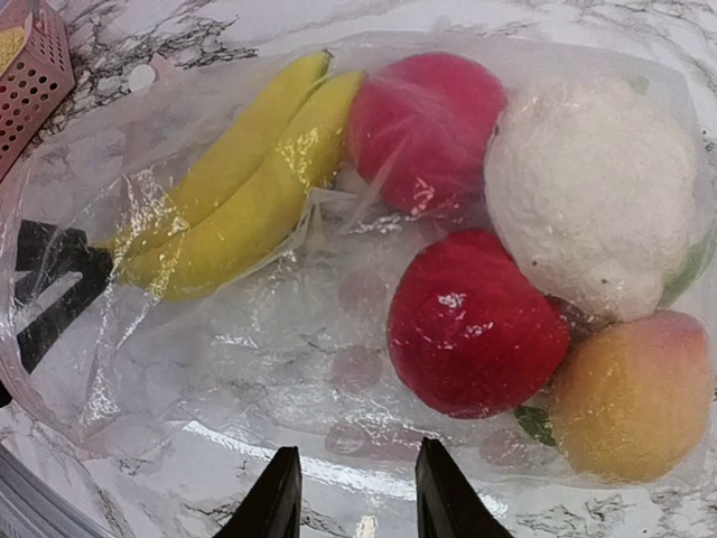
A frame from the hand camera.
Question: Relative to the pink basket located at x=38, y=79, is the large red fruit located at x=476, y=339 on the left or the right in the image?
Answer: right

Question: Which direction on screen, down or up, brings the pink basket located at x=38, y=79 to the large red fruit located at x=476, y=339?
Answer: down

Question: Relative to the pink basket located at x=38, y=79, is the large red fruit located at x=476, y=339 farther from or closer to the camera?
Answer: closer

